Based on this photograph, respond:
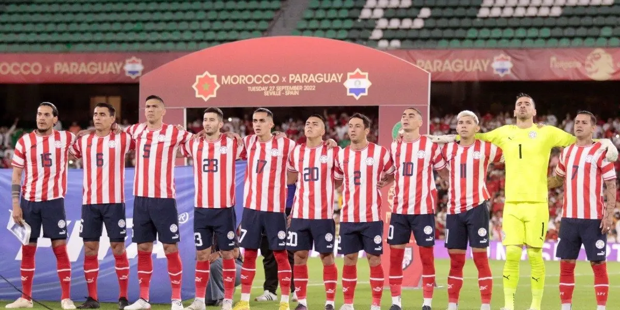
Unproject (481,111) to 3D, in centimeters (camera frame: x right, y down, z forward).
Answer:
(416, -106, 4291)

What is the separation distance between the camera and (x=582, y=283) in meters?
25.1

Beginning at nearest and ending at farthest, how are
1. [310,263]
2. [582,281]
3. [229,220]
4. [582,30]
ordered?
1. [229,220]
2. [582,281]
3. [310,263]
4. [582,30]

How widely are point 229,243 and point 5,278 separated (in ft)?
10.4

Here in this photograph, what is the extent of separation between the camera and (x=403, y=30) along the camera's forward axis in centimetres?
4112

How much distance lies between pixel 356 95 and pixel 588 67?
47.3 feet

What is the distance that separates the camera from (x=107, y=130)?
18094mm

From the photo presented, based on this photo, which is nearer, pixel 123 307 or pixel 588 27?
pixel 123 307

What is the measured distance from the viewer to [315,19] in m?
42.5

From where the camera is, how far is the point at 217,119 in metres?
17.5

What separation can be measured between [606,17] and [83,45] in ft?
40.1

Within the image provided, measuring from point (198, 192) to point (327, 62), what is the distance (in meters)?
5.95

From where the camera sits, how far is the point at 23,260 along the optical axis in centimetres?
1805

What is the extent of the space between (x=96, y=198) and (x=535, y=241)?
4.37 meters

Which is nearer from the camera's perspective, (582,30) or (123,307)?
(123,307)

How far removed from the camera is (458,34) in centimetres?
3975

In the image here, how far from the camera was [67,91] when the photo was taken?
46.7m

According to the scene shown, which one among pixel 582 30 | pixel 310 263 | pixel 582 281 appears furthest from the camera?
pixel 582 30

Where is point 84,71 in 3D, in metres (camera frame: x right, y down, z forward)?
(-5.14, -1.91, 40.47)

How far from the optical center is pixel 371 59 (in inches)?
892

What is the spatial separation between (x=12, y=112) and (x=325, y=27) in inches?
382

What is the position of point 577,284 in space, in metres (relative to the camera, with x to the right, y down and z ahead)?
(3.73, 1.81, 24.64)

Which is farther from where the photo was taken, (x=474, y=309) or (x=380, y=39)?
(x=380, y=39)
